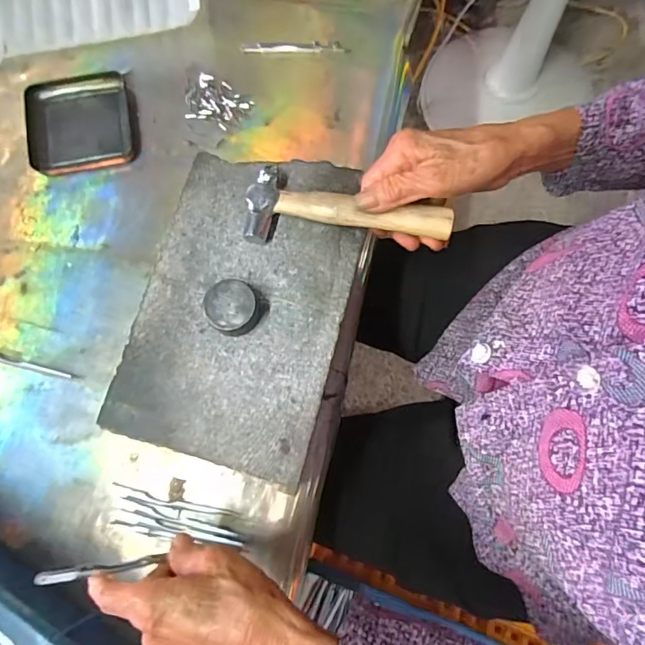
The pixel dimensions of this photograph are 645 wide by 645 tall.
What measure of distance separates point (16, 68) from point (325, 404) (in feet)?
1.587

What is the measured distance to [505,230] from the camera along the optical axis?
1.584 ft

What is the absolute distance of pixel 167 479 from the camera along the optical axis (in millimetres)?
377

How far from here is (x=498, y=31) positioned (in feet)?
3.731

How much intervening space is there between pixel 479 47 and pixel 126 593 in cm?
129.7

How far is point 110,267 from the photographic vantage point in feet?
1.392

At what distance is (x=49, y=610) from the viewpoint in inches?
12.20

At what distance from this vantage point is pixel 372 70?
461mm

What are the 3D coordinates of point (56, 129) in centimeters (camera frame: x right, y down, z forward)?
(-27.2, -19.7, 47.0)

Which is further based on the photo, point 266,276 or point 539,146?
point 266,276

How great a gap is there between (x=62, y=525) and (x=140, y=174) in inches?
12.62

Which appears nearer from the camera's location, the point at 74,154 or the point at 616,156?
the point at 616,156

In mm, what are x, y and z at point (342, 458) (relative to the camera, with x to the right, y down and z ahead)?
(20, 138, 467)

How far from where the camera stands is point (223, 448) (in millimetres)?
322

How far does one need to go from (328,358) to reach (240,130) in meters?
0.264

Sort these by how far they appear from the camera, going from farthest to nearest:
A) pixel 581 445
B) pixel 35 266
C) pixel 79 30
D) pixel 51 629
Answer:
pixel 79 30, pixel 35 266, pixel 51 629, pixel 581 445

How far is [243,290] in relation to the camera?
33.0 centimetres

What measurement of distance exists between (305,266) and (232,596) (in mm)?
221

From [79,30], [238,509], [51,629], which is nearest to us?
[51,629]

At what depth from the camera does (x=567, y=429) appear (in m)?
0.241

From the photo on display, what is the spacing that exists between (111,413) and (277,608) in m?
0.176

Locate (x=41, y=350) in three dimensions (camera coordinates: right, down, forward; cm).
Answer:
(-24.9, 2.5, 40.7)
